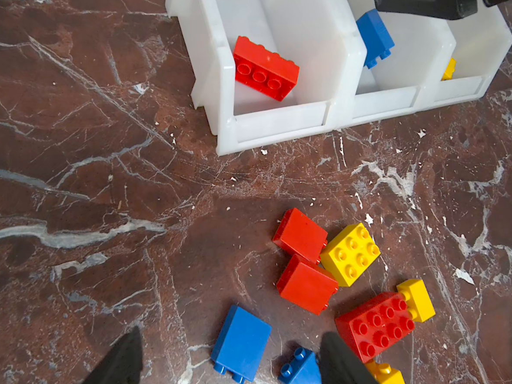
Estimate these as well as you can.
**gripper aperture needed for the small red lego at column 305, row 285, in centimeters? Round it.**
4 centimeters

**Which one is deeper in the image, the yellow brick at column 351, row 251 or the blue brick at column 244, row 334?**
The yellow brick

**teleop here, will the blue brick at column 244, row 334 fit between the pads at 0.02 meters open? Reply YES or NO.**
NO

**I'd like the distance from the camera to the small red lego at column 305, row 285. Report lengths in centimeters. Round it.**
24 centimeters

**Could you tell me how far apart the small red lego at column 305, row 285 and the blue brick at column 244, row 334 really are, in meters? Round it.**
0.06 meters

